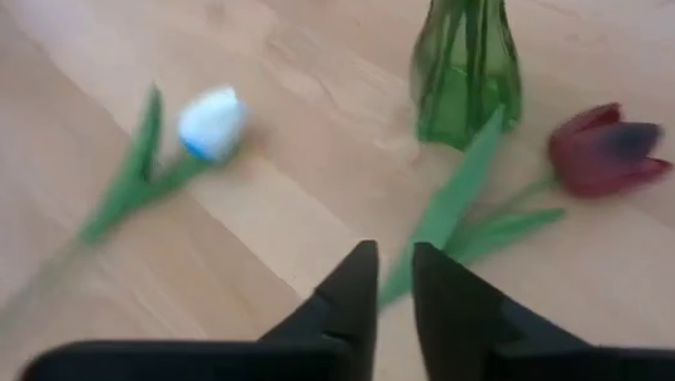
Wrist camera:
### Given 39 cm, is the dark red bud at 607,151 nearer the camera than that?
Yep.

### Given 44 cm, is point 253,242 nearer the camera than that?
Yep.

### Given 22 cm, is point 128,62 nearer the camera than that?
Nope.

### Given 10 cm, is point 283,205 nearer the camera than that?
Nope.

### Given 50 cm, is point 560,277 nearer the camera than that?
Yep.

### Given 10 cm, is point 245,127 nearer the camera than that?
Nope.

